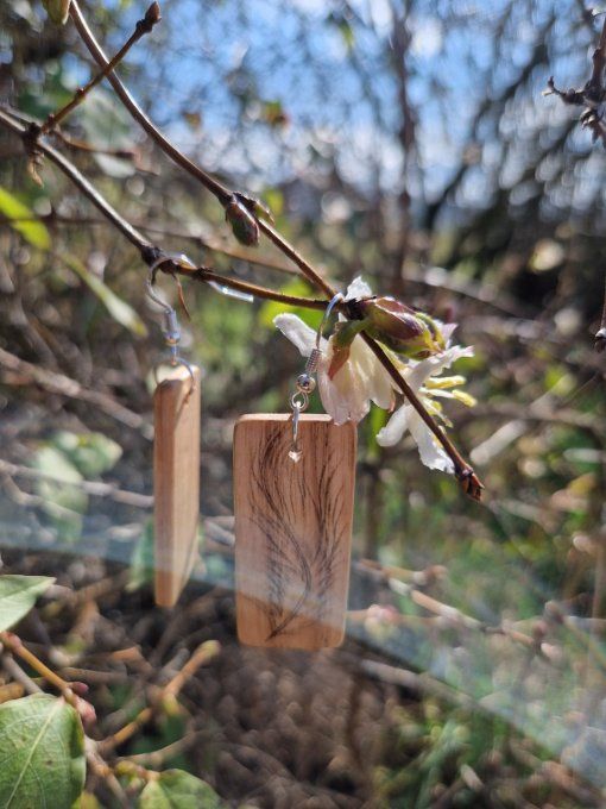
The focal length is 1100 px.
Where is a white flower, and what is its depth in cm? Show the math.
Pixel: (380, 384)
Edges: (273, 320), (447, 422)
Apparent size = √((447 − 273)² + (422 − 320)²) = 202 px
Actual size ≈ 3.0 cm
Distance = focal length × actual size / apparent size = 1100 × 3.0 / 202 = 16.3 cm
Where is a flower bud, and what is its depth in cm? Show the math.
Pixel: (402, 327)
Edges: (358, 303), (442, 350)
Apparent size = √((442 − 358)² + (350 − 303)²) = 96 px
Actual size ≈ 1.3 cm
Distance = focal length × actual size / apparent size = 1100 × 1.3 / 96 = 14.9 cm
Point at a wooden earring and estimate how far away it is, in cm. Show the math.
Pixel: (294, 525)
Edges: (289, 646), (332, 301)
Apparent size = √((332 − 289)² + (646 − 301)²) = 348 px
Actual size ≈ 5.6 cm
Distance = focal length × actual size / apparent size = 1100 × 5.6 / 348 = 17.7 cm
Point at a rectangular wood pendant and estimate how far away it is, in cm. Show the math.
Pixel: (175, 482)
Edges: (172, 606), (180, 365)
Apparent size = √((180 − 172)² + (606 − 365)²) = 241 px
Actual size ≈ 3.9 cm
Distance = focal length × actual size / apparent size = 1100 × 3.9 / 241 = 17.8 cm
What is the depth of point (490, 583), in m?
0.380
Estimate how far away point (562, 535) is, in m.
0.381
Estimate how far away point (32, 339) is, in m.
0.347
